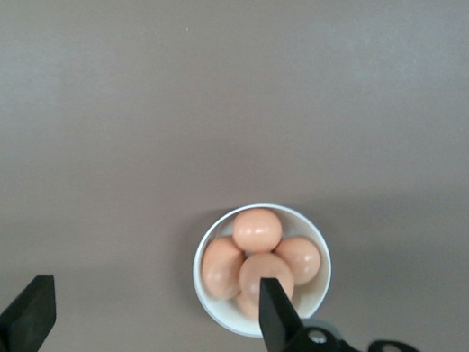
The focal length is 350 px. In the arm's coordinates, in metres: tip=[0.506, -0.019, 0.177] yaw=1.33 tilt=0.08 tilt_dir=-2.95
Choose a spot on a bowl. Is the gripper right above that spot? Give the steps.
Bowl: at (204, 296)
Going straight down, the gripper lands at: (176, 211)
Error right in the image ≈ 0.026 m
Error up in the image ≈ -0.068 m
Image right, in the arm's axes = (cos(yaw), sin(yaw)) = (cos(1.33), sin(1.33)) = (0.238, 0.971)
Image up, in the arm's axes = (-sin(yaw), cos(yaw)) = (-0.971, 0.238)
Move = error right · image right + error up · image up = 0.026 · (0.238, 0.971) + (-0.068) · (-0.971, 0.238) = (0.072, 0.009) m
New position = tip + move = (0.506, -0.019) + (0.072, 0.009) = (0.578, -0.010) m
Distance to move = √(0.072² + 0.009²) = 0.073 m
Lined up (within 0.02 m)? 0.073 ≥ 0.02, so no
